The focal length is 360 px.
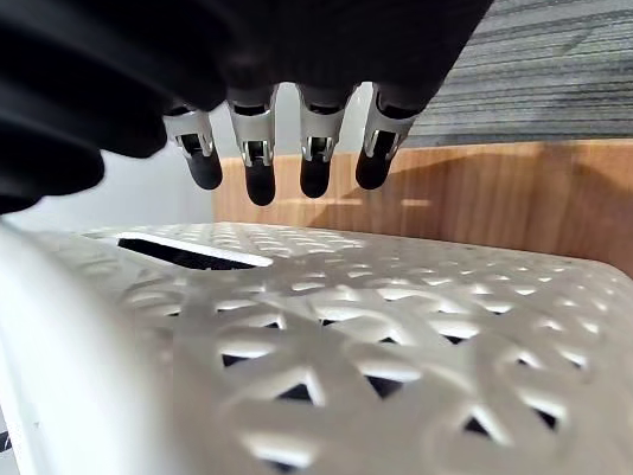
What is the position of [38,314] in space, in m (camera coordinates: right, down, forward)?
(-0.055, 0.015, 0.070)

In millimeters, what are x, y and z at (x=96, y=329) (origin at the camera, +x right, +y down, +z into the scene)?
(-38, 16, 62)

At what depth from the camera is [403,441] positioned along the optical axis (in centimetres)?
4.9

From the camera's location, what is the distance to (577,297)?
0.299 feet

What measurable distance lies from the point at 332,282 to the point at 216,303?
35mm

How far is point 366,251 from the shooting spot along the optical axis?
16.3 centimetres

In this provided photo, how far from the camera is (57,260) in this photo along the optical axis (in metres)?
0.083

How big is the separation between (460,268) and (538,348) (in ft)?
0.206

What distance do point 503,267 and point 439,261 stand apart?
23 millimetres

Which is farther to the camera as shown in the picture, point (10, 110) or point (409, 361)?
point (10, 110)

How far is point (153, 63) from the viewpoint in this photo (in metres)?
0.062

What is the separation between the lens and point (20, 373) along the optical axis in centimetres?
7.7

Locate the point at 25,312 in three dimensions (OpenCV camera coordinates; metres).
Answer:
(-0.060, 0.015, 0.073)

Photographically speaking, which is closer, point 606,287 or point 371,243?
point 606,287

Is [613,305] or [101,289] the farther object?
[613,305]

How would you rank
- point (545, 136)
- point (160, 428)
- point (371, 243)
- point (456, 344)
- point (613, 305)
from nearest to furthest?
point (160, 428) → point (456, 344) → point (613, 305) → point (371, 243) → point (545, 136)

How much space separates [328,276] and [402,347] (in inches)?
1.65

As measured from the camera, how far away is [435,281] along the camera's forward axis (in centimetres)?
10.3

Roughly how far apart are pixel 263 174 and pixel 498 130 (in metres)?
0.480

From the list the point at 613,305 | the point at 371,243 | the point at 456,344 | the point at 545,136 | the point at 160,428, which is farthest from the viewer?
the point at 545,136

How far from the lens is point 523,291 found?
0.095m

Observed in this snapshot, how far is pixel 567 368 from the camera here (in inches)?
2.46
